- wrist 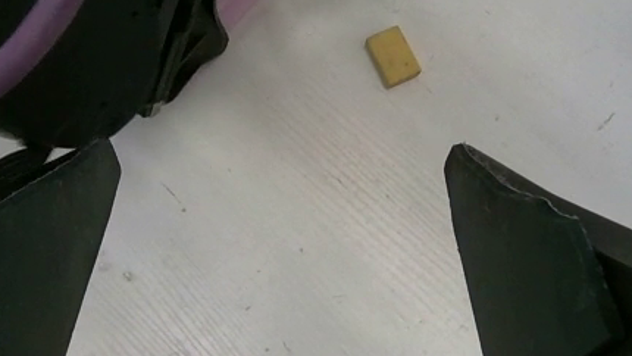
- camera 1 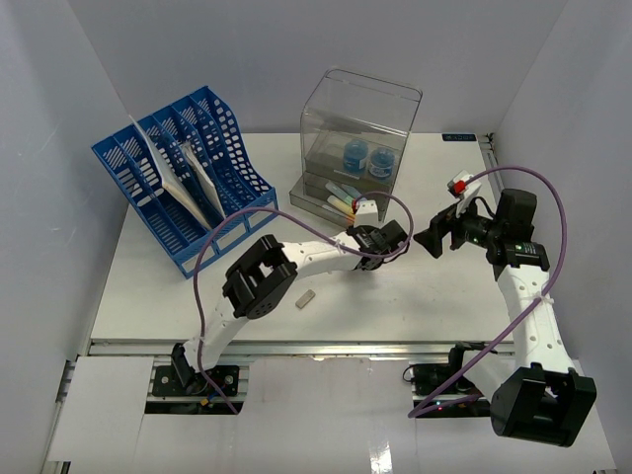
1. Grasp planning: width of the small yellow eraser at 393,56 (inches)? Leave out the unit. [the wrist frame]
1.0
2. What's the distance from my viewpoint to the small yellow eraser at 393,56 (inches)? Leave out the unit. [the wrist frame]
13.6
